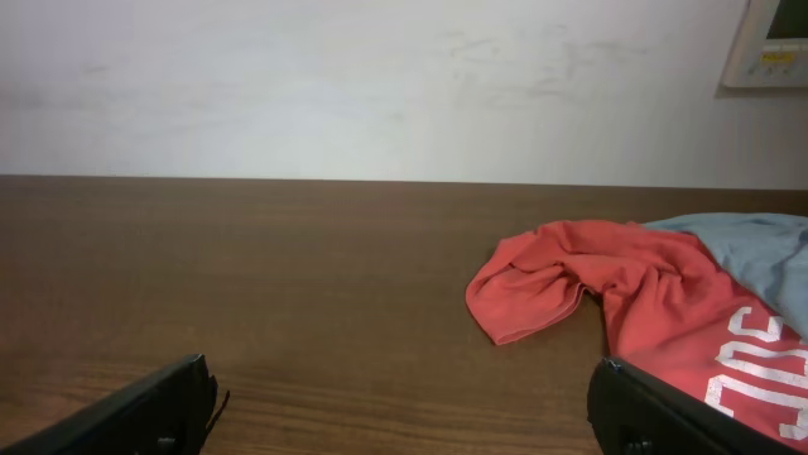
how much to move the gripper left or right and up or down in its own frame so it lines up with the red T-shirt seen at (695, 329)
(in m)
Right by 0.222m and down by 0.127m.

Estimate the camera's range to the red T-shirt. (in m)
0.308m.

